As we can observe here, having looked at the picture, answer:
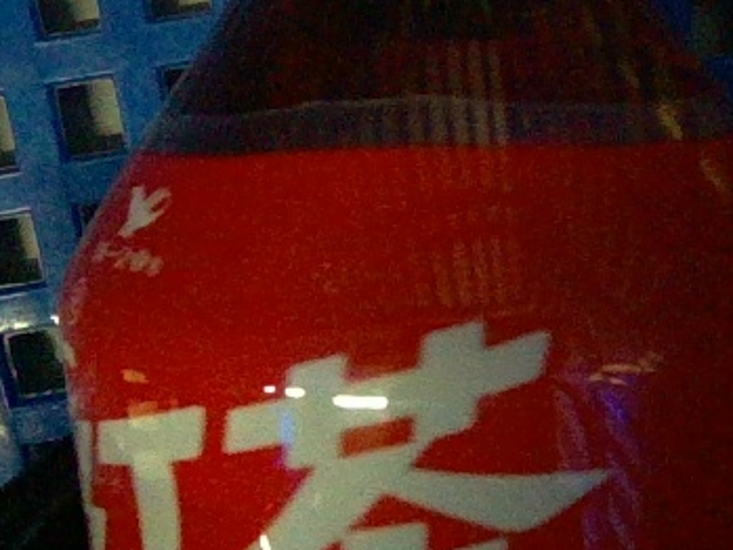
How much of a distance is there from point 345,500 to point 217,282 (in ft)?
0.062

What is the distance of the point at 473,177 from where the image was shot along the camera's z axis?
0.203ft

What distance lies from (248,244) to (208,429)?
0.014 meters

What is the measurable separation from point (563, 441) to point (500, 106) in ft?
0.084

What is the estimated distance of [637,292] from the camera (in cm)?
6.2

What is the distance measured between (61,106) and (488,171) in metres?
0.084

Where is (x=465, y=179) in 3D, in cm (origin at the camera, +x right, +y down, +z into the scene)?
(0.7, -0.7, 6.2)

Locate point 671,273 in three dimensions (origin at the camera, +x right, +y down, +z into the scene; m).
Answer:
(0.023, 0.000, 0.063)

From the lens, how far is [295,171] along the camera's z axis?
6.4 cm

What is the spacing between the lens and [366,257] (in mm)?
61

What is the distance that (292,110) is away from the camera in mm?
66

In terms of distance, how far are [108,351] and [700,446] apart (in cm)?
4.7

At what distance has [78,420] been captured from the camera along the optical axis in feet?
0.245

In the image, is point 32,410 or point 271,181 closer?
point 271,181

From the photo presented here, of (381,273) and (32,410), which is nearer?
(381,273)

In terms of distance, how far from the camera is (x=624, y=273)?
0.203 ft

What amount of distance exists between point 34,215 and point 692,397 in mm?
98

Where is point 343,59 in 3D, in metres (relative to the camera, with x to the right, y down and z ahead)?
(-0.002, -0.017, 0.066)

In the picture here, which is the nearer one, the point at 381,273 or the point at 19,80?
the point at 381,273

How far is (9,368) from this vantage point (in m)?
0.131

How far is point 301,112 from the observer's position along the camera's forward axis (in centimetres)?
6.6
